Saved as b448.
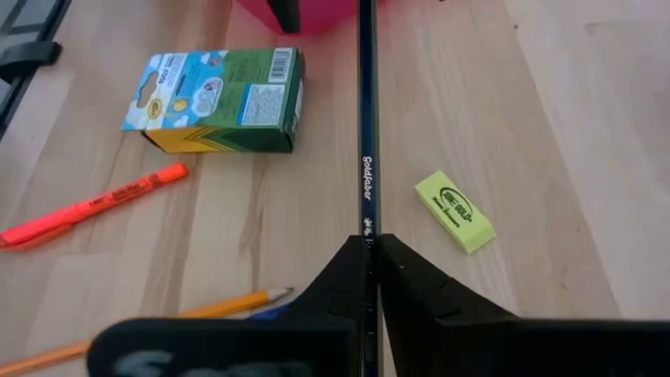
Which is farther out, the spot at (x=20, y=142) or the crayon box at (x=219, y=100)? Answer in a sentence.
Between the spot at (x=20, y=142) and the crayon box at (x=219, y=100), the greater distance from the camera belongs to the spot at (x=20, y=142).
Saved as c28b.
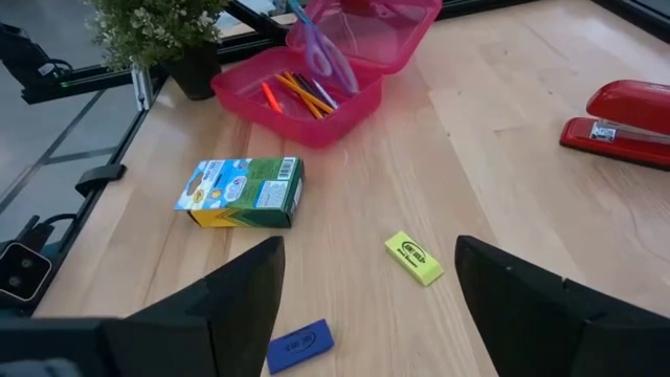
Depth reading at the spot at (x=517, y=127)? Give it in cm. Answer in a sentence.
Relative to the camera, the spot at (x=517, y=127) sits at a depth of 36.4 centimetres.
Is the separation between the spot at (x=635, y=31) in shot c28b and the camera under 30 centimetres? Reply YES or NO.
NO
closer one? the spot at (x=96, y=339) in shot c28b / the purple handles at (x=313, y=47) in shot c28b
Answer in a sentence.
Of the spot at (x=96, y=339) in shot c28b and the purple handles at (x=313, y=47) in shot c28b, the one in front from the camera's view is the spot at (x=96, y=339) in shot c28b.
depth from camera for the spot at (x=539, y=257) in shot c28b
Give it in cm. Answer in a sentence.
The image puts the spot at (x=539, y=257) in shot c28b at a depth of 26.1 centimetres.
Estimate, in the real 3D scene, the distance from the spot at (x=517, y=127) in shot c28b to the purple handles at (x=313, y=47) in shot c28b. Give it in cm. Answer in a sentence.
A string stretched from the spot at (x=517, y=127) in shot c28b to the purple handles at (x=313, y=47) in shot c28b would measure 26.4 centimetres.
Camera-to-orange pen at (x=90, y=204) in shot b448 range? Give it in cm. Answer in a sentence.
The z-distance from the camera to the orange pen at (x=90, y=204) in shot b448 is 22.7 centimetres.
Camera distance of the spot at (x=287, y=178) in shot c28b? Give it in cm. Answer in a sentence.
Relative to the camera, the spot at (x=287, y=178) in shot c28b sits at a depth of 33.2 centimetres.
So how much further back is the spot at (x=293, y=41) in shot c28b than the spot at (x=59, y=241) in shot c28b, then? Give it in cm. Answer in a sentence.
Relative to the spot at (x=59, y=241) in shot c28b, the spot at (x=293, y=41) in shot c28b is further back by 14.7 centimetres.
